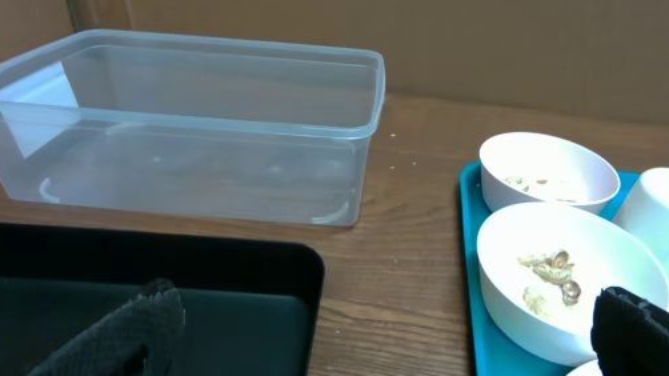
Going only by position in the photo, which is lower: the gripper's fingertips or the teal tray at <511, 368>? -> the teal tray at <511, 368>
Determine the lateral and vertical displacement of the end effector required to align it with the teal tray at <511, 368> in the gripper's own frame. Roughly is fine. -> 0.07 m to the right, 0.16 m down
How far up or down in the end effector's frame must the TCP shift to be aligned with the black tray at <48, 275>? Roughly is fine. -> 0.13 m down
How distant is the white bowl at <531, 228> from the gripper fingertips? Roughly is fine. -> about 0.25 m
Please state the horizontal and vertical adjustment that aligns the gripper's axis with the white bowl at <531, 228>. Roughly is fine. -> 0.11 m to the right, 0.12 m down
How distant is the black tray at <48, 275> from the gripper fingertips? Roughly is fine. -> about 0.31 m
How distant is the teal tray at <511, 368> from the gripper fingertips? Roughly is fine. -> about 0.21 m
